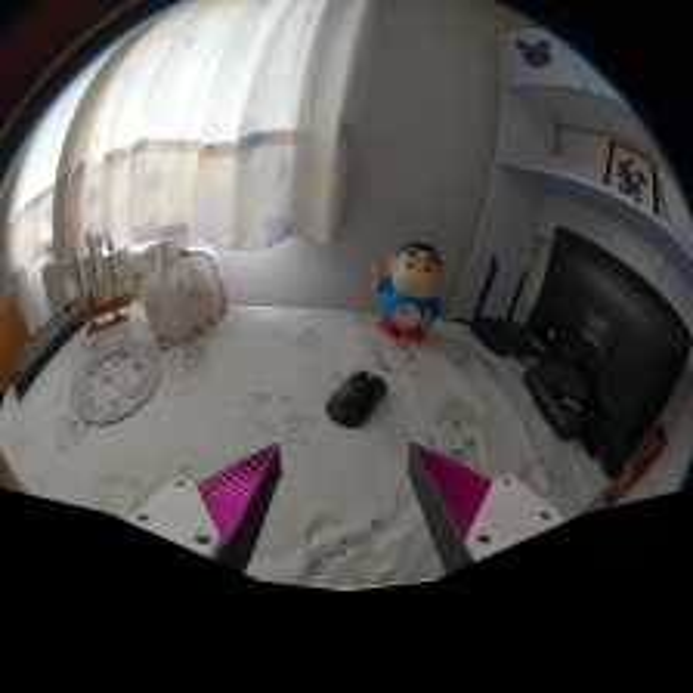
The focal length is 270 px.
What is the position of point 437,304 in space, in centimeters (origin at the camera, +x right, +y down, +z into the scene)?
(20.1, -9.0, 57.3)

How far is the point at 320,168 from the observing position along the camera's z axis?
24.28 inches

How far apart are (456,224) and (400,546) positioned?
0.895 meters

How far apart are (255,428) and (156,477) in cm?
16.8

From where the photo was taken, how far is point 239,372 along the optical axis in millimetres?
444

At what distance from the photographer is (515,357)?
0.644 m

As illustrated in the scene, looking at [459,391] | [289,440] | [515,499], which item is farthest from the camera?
[459,391]

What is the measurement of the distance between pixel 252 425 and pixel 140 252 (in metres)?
0.692

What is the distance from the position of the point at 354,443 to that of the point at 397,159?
771mm

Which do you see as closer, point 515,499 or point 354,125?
point 515,499

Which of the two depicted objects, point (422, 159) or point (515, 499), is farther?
point (422, 159)

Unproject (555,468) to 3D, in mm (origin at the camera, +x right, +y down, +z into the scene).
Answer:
(395, 234, 350)

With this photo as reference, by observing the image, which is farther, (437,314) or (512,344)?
(512,344)

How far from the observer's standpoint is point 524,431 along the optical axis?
0.427 m

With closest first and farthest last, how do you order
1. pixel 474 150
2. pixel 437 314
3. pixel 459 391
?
pixel 459 391 → pixel 437 314 → pixel 474 150

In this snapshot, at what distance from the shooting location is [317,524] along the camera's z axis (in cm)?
26.2

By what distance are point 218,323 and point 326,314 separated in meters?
0.259

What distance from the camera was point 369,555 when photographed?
0.236 m

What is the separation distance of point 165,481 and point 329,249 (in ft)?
2.524

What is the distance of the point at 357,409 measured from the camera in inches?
15.68

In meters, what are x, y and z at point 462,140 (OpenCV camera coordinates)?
(0.371, -0.657, 0.615)

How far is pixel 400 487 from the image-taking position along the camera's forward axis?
320 mm

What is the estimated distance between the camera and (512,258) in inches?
32.82
